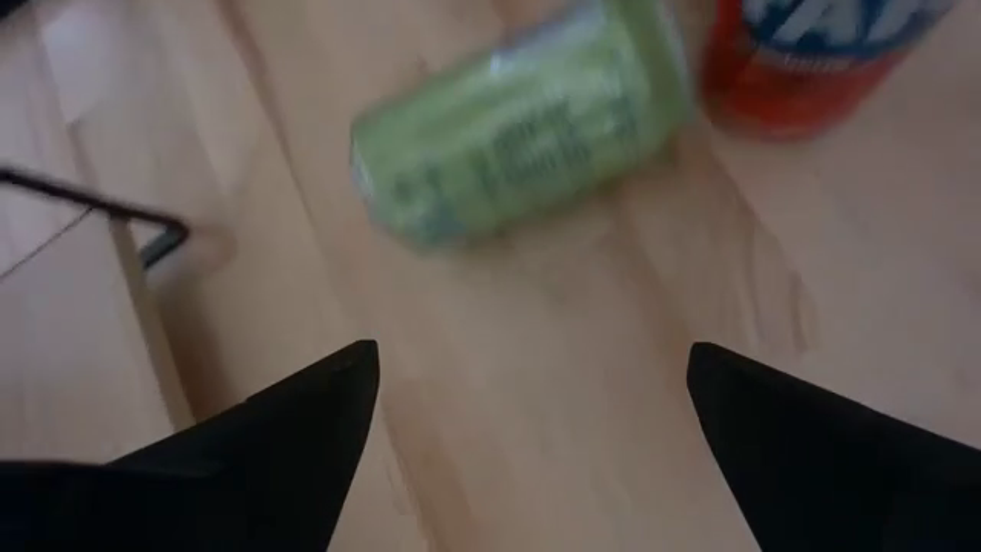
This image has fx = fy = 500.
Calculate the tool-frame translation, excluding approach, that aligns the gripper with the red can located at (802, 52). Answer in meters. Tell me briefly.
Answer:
Shift 0.078 meters right and 0.069 meters up.
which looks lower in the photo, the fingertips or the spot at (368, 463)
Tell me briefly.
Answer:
The spot at (368, 463) is lower in the photo.
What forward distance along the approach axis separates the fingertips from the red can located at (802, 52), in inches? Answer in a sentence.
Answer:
The red can located at (802, 52) lies ahead of the gripper tips, along the gripper axis, by 2.3 inches.
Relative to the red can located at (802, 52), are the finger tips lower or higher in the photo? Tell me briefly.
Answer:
In the photo, the finger tips appear lower than the red can located at (802, 52).
